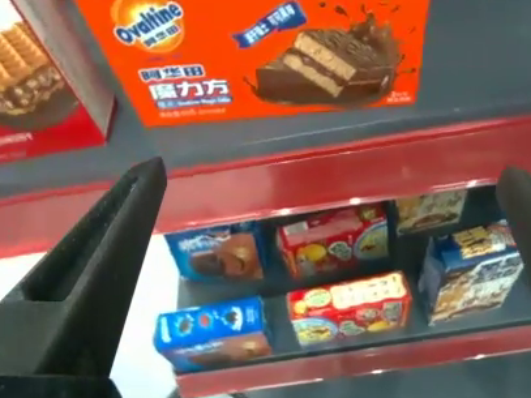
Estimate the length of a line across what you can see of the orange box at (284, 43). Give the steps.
True span ≈ 15.0 cm
Opposite edges: (99, 43), (423, 43)
Apparent span = 423 − 99 = 324 px
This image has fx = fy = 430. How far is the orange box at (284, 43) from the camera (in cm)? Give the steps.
Depth = focal length × true span ÷ apparent span = 430 × 15.0 ÷ 324 = 19.9 cm
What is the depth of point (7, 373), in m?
0.066
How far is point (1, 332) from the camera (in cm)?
7.4
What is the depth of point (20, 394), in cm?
6.6
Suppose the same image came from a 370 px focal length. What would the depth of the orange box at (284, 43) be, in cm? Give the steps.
Depth = focal length × true span ÷ apparent span = 370 × 15.0 ÷ 324 = 17.1 cm
